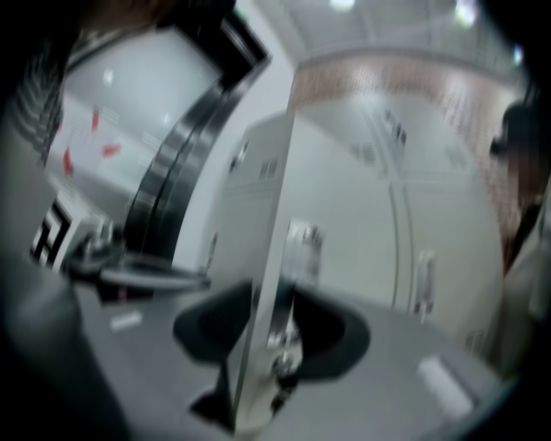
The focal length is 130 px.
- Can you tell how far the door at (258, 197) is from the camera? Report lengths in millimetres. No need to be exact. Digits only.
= 409
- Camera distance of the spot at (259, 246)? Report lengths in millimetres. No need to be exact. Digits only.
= 347
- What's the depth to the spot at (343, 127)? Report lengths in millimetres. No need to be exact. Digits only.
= 342
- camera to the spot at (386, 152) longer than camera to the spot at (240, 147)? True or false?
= false
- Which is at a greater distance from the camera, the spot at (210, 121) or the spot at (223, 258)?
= spot at (210, 121)
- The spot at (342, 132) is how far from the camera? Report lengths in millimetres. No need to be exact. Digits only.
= 340
